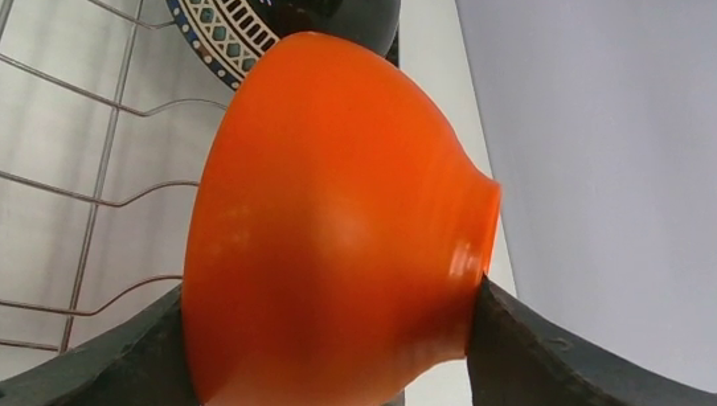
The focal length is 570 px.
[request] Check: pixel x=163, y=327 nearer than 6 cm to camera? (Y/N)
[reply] N.
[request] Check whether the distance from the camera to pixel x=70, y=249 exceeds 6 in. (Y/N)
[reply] Y.
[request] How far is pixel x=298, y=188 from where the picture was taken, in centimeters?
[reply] 10.7 cm.
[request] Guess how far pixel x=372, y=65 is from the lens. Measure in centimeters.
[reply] 13.1 cm.
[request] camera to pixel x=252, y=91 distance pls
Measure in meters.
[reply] 0.116 m.
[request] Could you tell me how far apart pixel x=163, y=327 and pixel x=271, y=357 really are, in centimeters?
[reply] 2.2 cm.
